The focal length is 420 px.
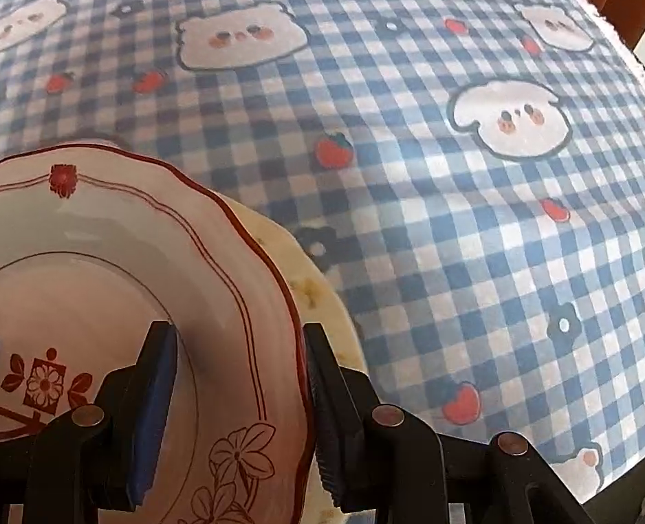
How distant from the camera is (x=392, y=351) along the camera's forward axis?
21.2 centimetres

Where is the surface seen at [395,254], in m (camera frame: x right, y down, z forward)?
(0.040, -0.004, 0.231)

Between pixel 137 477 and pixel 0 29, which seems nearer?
pixel 137 477

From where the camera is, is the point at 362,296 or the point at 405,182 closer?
the point at 362,296

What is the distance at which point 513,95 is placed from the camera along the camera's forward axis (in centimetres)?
29.3

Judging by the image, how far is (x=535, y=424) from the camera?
0.674ft

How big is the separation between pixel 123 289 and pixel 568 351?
0.788ft

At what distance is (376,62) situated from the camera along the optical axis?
28.8cm

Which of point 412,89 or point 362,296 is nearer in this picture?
point 362,296

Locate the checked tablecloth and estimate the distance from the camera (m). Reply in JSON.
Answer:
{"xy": [476, 204], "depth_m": 0.246}

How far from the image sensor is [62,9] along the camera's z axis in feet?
0.957

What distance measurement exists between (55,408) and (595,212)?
1.086ft

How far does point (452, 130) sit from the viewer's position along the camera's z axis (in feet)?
0.888

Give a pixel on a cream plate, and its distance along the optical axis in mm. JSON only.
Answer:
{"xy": [324, 307], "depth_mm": 173}

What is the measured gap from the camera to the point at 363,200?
240mm

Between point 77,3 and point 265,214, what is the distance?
0.977ft

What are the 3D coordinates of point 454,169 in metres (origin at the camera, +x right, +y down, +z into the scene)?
(0.086, -0.056, 0.257)

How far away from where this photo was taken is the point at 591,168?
27.7cm

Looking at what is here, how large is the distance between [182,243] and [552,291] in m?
0.219
